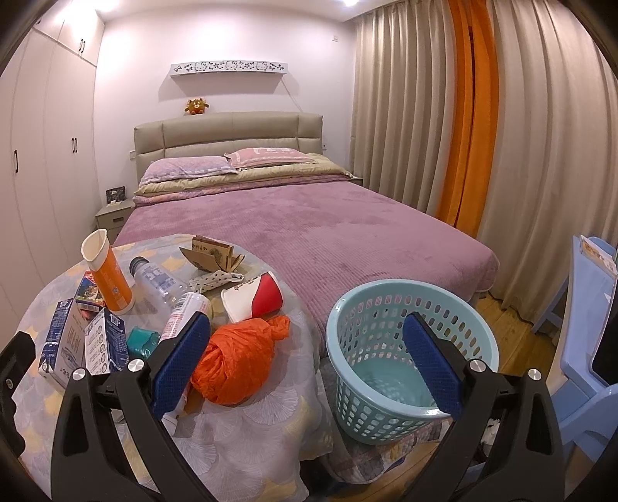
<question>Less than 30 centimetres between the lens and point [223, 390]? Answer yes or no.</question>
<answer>yes</answer>
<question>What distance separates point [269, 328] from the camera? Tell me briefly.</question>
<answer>About 22.7 centimetres from the camera.</answer>
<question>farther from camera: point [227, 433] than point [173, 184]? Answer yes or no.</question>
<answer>no</answer>
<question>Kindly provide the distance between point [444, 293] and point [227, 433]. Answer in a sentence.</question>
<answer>They're about 39.2 centimetres apart.</answer>
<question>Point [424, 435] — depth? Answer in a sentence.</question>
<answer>That's 34.3 centimetres.</answer>
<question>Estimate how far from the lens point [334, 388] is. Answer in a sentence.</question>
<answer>It's 41.8 centimetres away.</answer>
